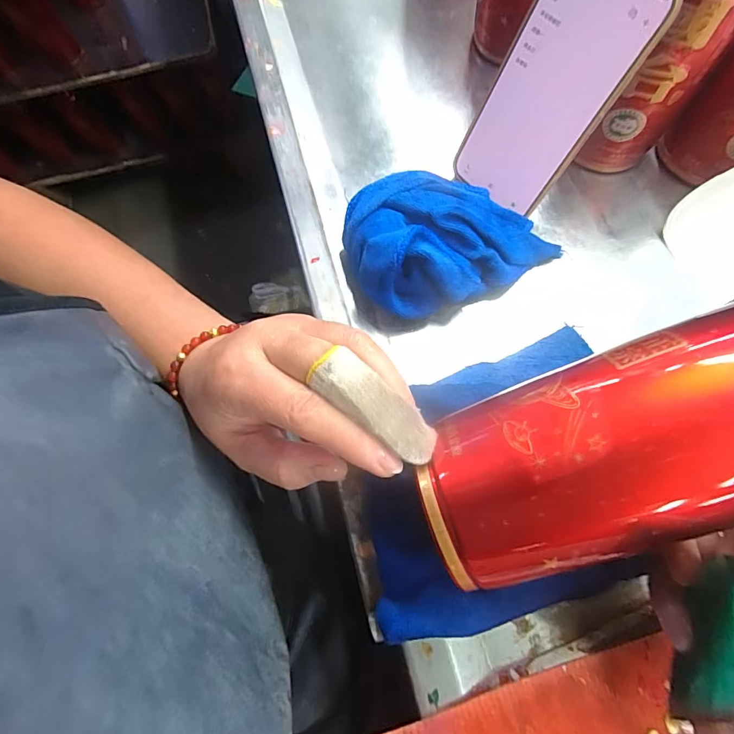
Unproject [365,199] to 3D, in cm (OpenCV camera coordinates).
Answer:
(0.1, -11.6, 28.2)

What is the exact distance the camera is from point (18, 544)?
16.7 cm

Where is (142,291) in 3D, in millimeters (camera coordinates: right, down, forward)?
(-141, -51, 284)

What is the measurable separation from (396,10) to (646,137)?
287 millimetres

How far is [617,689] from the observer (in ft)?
0.73

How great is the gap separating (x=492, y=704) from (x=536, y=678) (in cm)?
2.6

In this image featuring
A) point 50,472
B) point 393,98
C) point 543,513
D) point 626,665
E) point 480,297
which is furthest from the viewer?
point 393,98

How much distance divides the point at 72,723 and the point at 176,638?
0.04 metres

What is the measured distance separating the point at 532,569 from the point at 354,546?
10.4 cm

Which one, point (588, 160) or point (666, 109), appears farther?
point (588, 160)

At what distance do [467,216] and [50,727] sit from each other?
0.29 metres

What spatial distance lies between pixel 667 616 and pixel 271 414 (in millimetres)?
199

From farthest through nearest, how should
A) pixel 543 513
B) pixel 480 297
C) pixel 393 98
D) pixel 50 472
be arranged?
pixel 393 98
pixel 480 297
pixel 50 472
pixel 543 513

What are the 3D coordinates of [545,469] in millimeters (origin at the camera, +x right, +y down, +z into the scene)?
(70, 39, 160)

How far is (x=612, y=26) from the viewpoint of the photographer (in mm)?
203

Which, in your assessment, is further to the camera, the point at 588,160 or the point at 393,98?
the point at 393,98

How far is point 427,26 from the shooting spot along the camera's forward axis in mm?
378

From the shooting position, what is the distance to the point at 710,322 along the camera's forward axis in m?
0.16

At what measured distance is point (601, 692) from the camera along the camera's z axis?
8.77 inches

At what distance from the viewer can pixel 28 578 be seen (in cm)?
16.6

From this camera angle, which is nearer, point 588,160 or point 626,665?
point 626,665

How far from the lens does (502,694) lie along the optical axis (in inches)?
9.00

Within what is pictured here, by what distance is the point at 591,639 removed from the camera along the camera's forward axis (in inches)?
9.31
